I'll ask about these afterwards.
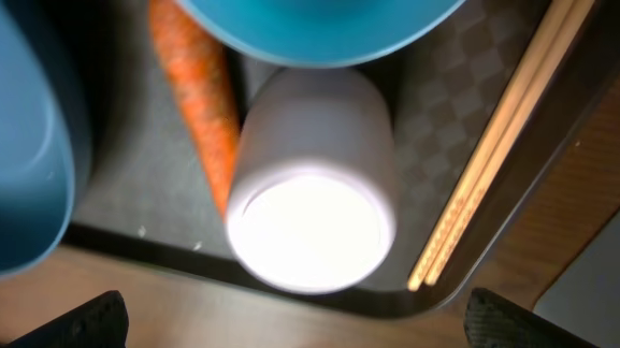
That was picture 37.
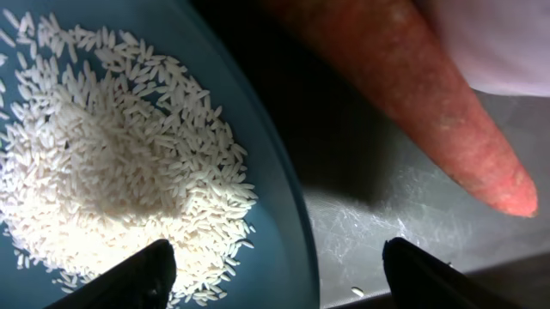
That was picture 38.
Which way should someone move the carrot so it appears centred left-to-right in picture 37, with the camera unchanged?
right

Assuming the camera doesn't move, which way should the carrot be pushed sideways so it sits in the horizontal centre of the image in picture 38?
left

